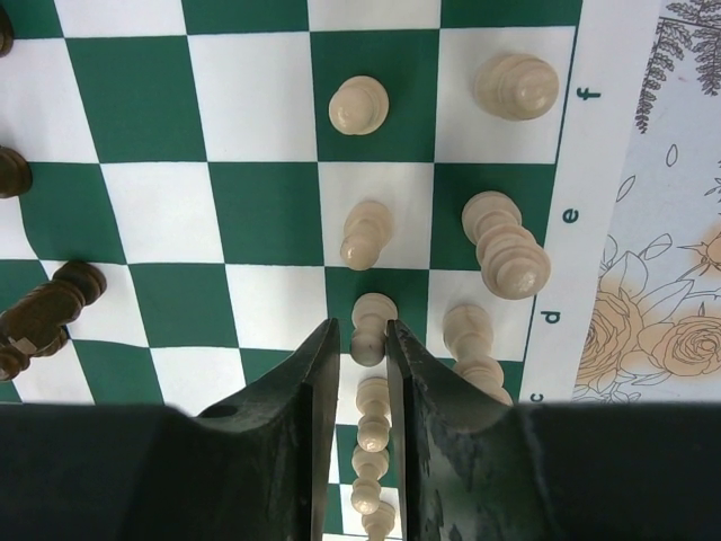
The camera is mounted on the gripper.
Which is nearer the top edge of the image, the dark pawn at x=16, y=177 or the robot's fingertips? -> the dark pawn at x=16, y=177
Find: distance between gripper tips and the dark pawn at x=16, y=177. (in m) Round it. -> 0.13
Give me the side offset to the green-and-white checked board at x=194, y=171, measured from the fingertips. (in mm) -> 55 left
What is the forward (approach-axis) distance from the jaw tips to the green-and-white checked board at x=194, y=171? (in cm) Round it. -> 4
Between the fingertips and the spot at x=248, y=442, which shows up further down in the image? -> the spot at x=248, y=442
